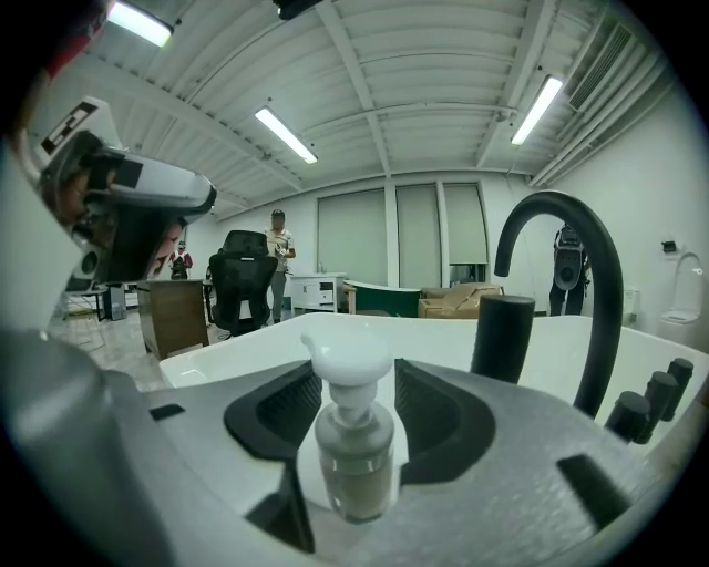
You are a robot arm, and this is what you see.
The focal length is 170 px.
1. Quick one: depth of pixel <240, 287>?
114 cm.
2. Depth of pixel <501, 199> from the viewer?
233 cm.
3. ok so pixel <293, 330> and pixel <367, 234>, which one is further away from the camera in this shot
Pixel <367, 234>.
